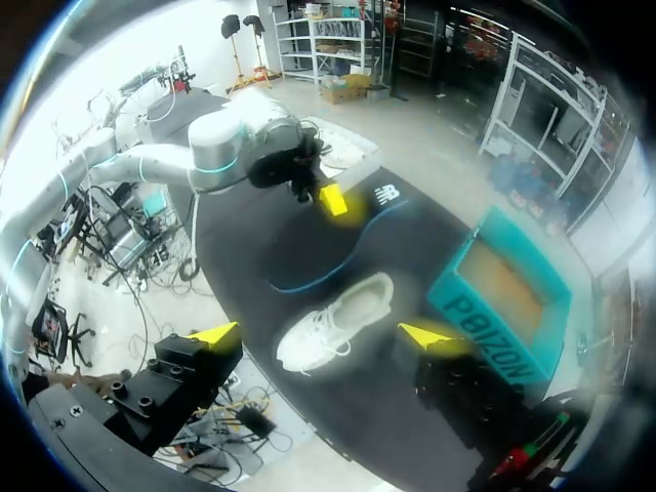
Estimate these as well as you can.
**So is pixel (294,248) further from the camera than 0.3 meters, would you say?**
Yes.

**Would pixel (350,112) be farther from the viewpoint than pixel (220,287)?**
Yes.

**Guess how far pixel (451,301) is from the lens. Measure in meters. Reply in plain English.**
That's 0.404 meters.

